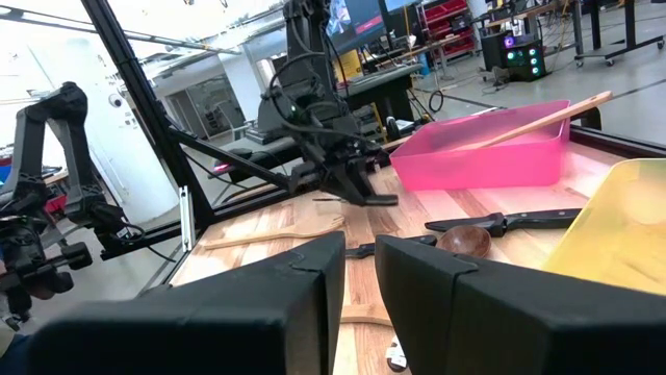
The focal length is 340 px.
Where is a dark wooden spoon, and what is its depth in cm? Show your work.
Location: (465, 239)
Edges: (444, 236), (490, 244)
Size in the image = √((490 − 444)² + (244 − 236)²) = 47 px
Actual size ≈ 4.9 cm
Depth = focal length × actual size / size in the image = 340 × 4.9 / 47 = 35.4 cm
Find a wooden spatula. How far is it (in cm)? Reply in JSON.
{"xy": [323, 224], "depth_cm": 59.1}
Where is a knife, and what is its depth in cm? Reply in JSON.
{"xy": [556, 219], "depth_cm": 37.2}
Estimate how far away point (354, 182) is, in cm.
55.2
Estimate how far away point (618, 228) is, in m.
0.326
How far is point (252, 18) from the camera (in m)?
4.998
